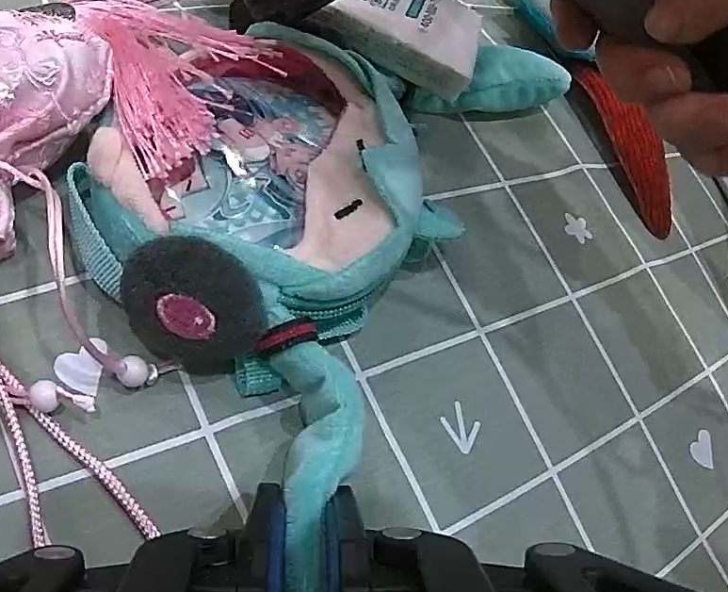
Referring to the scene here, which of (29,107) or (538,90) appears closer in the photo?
(29,107)

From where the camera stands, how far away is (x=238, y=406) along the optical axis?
170 millimetres

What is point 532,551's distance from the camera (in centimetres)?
9.3

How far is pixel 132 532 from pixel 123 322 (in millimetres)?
52

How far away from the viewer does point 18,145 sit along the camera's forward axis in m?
0.151

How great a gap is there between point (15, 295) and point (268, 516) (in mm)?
90

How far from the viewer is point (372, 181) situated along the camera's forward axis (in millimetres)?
193

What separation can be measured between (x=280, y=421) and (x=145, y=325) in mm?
41

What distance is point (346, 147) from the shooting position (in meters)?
0.198

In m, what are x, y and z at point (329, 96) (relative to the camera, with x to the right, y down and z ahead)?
(-0.010, -0.060, 0.206)

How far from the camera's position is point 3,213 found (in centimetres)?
14.9

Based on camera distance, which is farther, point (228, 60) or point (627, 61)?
point (228, 60)

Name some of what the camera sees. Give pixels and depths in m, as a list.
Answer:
- teal plush pouch (311, 199): 0.188 m

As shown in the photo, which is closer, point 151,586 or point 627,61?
point 151,586

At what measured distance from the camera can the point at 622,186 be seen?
0.942 feet

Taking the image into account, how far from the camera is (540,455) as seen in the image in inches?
7.95

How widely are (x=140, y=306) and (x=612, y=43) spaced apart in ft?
0.451

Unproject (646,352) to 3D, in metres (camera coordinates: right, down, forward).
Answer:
(0.104, 0.019, 0.244)
